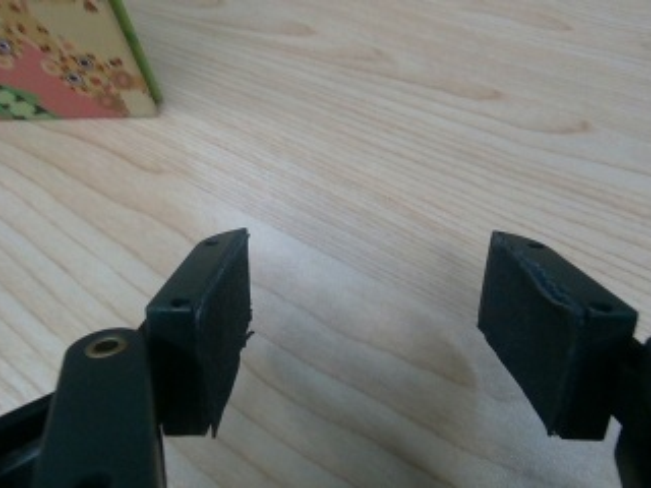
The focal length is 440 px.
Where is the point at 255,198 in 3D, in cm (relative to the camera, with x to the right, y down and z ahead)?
(-2.3, -1.5, 14.4)

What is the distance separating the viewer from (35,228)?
0.139 meters

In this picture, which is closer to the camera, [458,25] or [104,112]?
[104,112]

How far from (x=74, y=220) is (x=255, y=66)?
0.092 meters

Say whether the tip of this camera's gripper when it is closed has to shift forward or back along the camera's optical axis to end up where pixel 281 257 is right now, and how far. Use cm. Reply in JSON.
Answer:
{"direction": "forward", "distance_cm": 2.0}

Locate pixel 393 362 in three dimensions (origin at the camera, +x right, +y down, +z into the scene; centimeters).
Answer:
(1.8, 3.1, 11.5)

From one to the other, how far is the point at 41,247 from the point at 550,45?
206 mm

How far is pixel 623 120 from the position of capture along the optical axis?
16.0cm

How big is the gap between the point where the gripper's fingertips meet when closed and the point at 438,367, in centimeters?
3.3

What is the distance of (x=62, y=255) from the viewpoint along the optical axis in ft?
0.438

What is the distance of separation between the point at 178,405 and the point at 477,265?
9.2cm

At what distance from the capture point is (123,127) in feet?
0.533

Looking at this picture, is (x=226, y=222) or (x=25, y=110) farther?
(x=25, y=110)

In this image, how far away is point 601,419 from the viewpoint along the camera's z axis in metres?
0.070

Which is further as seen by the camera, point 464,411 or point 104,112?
point 104,112

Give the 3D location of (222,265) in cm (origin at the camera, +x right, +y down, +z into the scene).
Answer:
(-1.9, 0.4, 8.1)

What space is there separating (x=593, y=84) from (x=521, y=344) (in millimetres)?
138

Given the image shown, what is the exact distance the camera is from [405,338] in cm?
11.8

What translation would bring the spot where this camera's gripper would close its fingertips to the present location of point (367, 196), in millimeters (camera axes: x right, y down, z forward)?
(5, -22, 31)

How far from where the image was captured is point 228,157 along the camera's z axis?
153mm

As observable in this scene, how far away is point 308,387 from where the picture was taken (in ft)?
0.366

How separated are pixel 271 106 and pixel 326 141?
0.092 feet

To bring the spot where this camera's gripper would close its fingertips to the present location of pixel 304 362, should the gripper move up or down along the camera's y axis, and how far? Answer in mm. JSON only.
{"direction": "down", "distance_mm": 25}

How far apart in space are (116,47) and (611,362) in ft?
0.517

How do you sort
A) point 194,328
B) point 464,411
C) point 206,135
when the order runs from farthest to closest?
point 206,135, point 464,411, point 194,328

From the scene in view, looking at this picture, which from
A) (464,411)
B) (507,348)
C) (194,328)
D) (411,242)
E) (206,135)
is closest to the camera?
(194,328)

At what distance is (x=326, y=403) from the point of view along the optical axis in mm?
110
